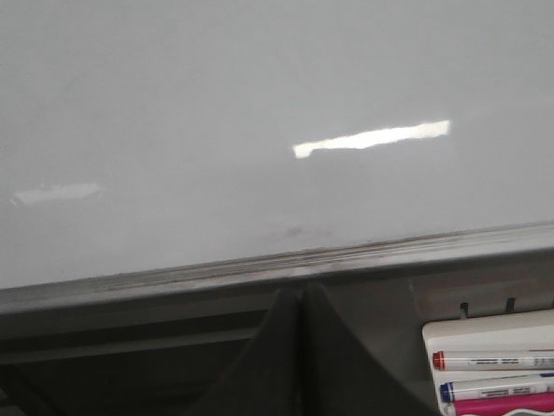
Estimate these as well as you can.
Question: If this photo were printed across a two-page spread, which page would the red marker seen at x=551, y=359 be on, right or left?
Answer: right

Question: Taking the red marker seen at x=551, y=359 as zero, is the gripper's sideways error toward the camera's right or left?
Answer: left

